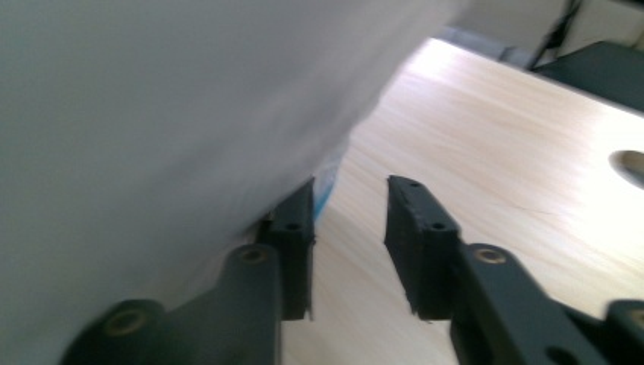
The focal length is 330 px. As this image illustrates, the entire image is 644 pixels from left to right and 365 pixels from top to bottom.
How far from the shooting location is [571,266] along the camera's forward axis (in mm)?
205

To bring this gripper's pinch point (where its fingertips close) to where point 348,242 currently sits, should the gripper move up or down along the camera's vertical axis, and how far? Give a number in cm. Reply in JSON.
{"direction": "down", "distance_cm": 3.2}

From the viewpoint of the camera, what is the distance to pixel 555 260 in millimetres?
207

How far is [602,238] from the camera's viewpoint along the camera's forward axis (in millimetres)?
220

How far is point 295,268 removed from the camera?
7.7cm

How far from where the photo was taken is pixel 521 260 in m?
0.205

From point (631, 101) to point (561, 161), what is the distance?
75.6 centimetres

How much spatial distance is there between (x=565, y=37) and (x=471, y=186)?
3.068 ft

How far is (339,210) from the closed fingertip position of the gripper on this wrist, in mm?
113

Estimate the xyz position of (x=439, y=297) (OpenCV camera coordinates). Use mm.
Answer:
(28, 27, 78)

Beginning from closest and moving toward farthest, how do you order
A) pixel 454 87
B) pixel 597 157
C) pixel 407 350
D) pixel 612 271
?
pixel 407 350 → pixel 612 271 → pixel 597 157 → pixel 454 87

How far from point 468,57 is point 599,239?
0.816ft

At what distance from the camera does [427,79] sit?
1.130ft

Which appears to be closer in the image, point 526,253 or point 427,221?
point 427,221

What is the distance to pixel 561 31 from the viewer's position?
0.875 meters

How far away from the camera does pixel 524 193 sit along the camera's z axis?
0.797 feet

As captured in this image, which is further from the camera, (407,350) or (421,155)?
(421,155)

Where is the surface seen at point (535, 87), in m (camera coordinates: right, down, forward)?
(0.226, -0.100, 0.347)

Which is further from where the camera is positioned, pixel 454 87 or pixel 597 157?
pixel 454 87

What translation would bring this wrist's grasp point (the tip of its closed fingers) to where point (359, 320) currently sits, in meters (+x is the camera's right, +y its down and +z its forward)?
(0.011, 0.068, 0.065)

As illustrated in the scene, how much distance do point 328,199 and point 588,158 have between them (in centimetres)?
22.4

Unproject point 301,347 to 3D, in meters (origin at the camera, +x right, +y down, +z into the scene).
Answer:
(-0.010, 0.084, 0.167)

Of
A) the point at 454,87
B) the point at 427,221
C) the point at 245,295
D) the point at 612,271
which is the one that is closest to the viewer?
the point at 245,295

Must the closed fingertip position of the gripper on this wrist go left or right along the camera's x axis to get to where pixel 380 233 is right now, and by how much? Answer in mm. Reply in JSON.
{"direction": "right", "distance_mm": 29}

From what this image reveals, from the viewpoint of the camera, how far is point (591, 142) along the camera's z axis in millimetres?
288

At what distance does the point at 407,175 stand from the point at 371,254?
0.076m

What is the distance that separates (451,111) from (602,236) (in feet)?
0.493
